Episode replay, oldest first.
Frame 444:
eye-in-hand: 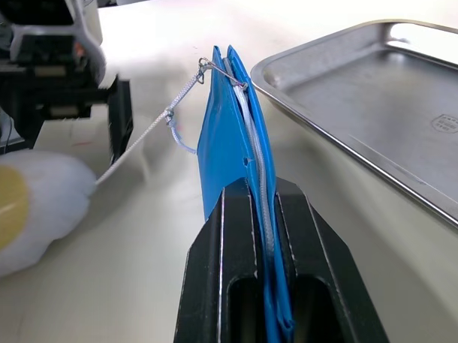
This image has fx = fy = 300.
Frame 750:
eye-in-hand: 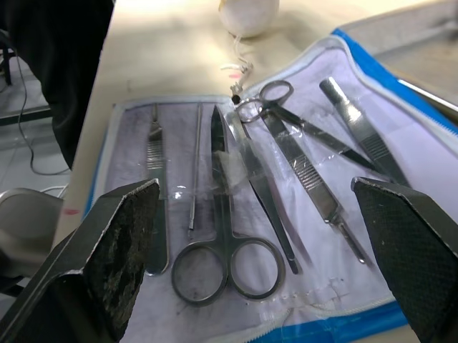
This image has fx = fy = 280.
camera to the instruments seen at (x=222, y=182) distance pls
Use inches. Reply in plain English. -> Seen from the camera, the instruments seen at (x=222, y=182) lie at a depth of 6 inches.
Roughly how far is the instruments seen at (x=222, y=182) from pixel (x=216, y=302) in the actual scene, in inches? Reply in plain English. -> The instruments seen at (x=222, y=182) and pixel (x=216, y=302) are 2 inches apart.
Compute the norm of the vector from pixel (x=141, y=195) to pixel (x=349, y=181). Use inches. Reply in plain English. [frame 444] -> In the real scene, pixel (x=141, y=195) and pixel (x=349, y=181) are separated by 5 inches, point to point.
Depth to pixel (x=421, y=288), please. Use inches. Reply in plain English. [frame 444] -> The camera's distance to pixel (x=421, y=288) comes out to 5 inches.
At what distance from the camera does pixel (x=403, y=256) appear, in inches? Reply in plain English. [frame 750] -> The photo places pixel (x=403, y=256) at a depth of 3 inches.
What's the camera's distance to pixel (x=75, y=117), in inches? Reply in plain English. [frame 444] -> From the lens, pixel (x=75, y=117) is about 9 inches away.
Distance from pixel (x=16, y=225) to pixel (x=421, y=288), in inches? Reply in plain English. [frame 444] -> Pixel (x=16, y=225) lies at a distance from pixel (x=421, y=288) of about 8 inches.
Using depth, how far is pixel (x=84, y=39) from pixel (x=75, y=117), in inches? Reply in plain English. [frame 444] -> The distance separating pixel (x=84, y=39) and pixel (x=75, y=117) is roughly 2 inches.
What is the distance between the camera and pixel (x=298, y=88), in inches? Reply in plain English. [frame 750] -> The camera sees pixel (x=298, y=88) at a depth of 8 inches.
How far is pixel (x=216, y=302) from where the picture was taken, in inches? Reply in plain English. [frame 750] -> The scene depth at pixel (x=216, y=302) is 4 inches.
